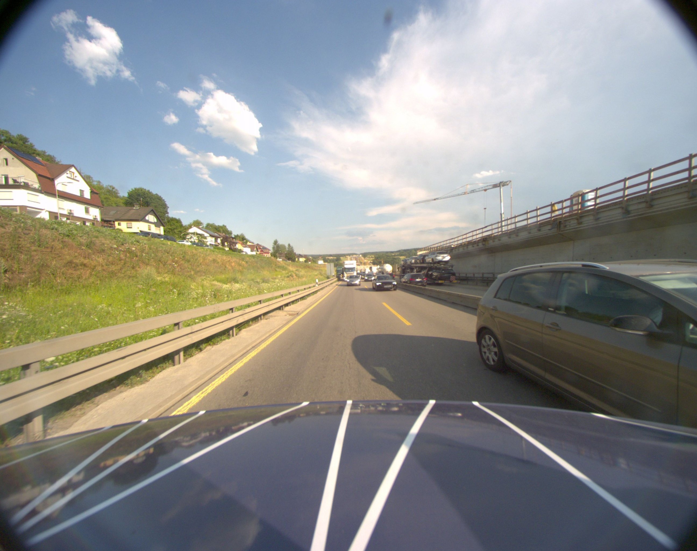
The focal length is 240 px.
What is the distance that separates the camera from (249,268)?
48650 mm

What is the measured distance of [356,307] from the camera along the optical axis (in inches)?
480

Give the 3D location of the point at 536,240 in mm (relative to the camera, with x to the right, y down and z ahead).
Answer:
(15842, -3150, 20723)

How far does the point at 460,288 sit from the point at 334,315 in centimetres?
1652

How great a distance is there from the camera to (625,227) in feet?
46.6

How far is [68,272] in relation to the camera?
1297 cm

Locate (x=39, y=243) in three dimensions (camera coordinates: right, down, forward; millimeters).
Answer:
(-16468, -1856, 12999)

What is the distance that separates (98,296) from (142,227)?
5945 centimetres

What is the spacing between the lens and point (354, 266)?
47928 mm

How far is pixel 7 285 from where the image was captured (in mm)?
10310

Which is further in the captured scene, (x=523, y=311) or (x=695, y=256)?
(x=695, y=256)

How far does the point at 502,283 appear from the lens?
3.69m

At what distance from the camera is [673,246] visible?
12528 mm

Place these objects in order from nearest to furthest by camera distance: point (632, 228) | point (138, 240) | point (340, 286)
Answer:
1. point (632, 228)
2. point (138, 240)
3. point (340, 286)

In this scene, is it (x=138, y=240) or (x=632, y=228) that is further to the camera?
(x=138, y=240)

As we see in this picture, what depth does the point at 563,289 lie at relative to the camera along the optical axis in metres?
2.76

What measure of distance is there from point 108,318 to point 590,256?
26.7 m

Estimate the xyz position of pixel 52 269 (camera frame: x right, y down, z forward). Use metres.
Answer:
(-14.23, -0.40, 11.72)

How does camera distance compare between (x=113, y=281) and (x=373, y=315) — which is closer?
(x=373, y=315)

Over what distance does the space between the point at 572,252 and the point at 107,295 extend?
29141 mm

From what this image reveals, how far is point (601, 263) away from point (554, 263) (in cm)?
378

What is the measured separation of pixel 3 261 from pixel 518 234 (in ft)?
109

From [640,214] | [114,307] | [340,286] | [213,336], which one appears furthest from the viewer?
[340,286]
